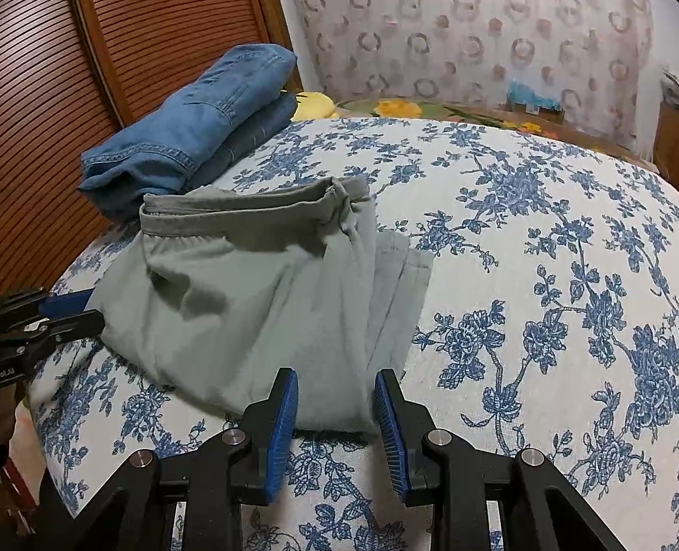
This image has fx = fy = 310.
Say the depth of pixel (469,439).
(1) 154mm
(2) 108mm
(2)
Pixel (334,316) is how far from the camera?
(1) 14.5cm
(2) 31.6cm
(1)
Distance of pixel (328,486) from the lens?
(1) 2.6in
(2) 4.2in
(2)
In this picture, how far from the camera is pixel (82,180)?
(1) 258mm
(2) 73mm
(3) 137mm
(1)
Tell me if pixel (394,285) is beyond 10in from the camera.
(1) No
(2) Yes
(1)
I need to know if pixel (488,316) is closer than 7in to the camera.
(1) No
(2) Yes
(2)
